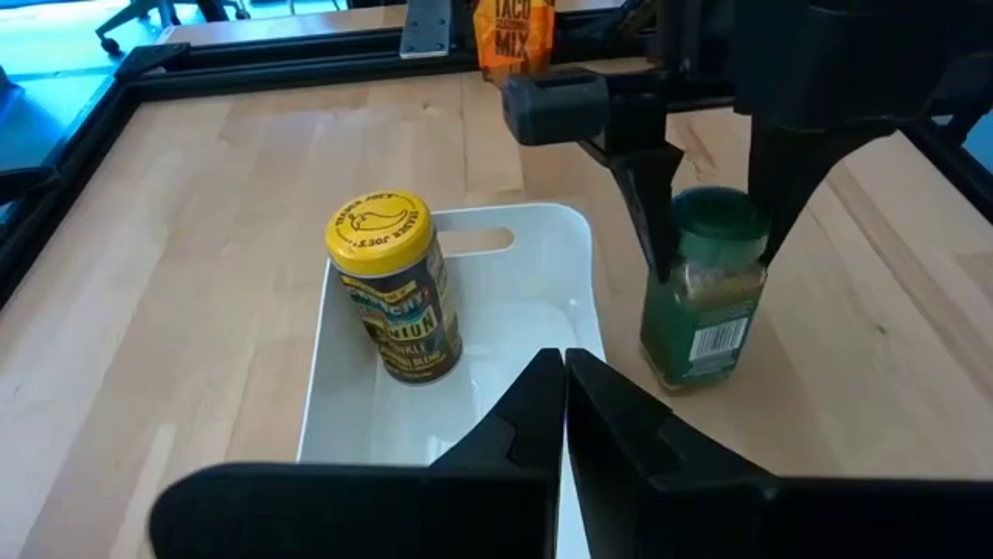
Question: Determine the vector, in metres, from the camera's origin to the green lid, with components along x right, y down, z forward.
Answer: (0.095, -0.025, 0.215)

